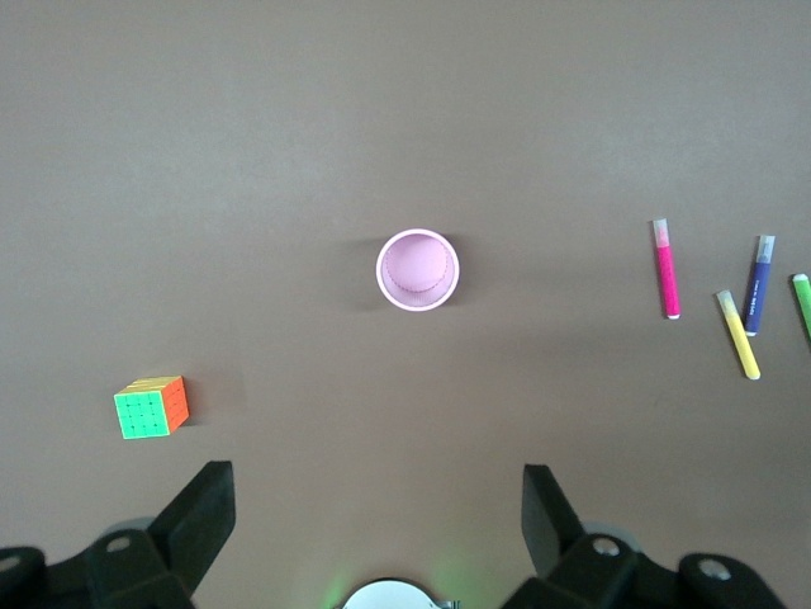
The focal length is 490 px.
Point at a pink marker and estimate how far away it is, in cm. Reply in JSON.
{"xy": [660, 225], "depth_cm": 62.0}
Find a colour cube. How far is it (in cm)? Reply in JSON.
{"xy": [153, 409], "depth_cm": 61.4}
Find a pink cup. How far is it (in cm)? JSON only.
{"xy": [418, 263], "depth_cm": 62.4}
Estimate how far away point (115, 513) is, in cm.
70.3
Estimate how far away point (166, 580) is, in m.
0.09
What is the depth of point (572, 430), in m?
0.68
